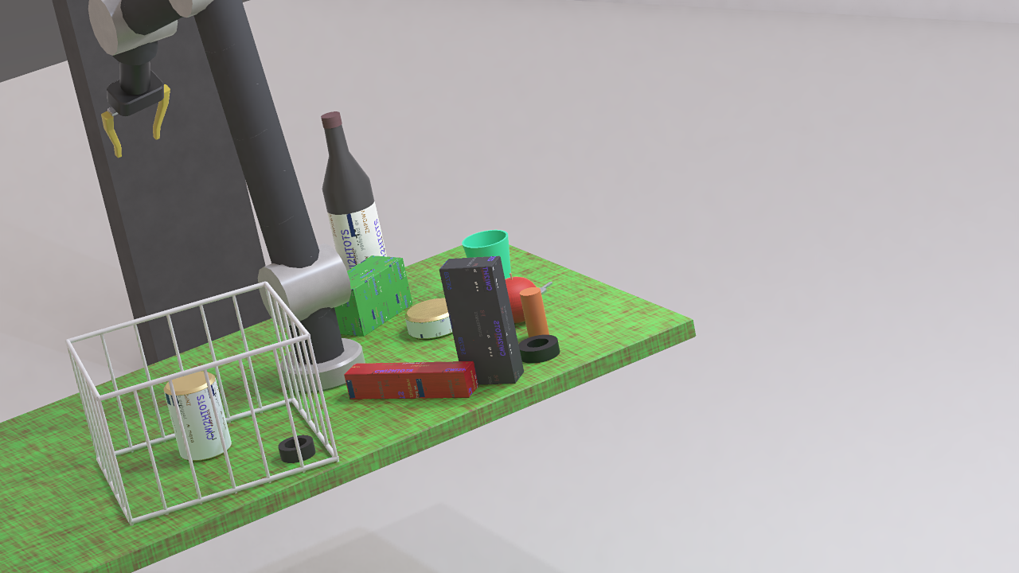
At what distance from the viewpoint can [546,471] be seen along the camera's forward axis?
522.4 centimetres

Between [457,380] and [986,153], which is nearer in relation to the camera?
[457,380]

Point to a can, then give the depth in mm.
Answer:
(428, 320), 4211 mm

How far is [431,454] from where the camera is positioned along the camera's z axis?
5394 mm

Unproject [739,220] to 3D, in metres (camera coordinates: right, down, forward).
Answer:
(0.510, -0.146, 6.265)

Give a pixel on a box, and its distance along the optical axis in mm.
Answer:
(374,295), 4304 mm

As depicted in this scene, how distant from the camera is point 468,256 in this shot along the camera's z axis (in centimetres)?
431.5

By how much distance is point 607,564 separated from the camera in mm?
4823

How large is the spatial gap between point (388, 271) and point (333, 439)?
1.733 ft

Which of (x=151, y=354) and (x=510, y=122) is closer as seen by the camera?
(x=151, y=354)

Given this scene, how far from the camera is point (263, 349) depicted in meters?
3.786

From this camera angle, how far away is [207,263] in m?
5.986

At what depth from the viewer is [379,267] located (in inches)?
170.58

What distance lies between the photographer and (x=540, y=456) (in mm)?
5292

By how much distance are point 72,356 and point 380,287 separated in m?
0.549

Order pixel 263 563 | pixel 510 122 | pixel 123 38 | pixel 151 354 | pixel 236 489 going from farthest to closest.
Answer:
pixel 510 122
pixel 151 354
pixel 263 563
pixel 123 38
pixel 236 489

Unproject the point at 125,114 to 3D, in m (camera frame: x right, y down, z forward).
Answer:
(-0.597, -0.268, 4.382)

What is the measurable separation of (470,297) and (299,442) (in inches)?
12.37

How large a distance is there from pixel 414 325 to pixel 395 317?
4.87 inches
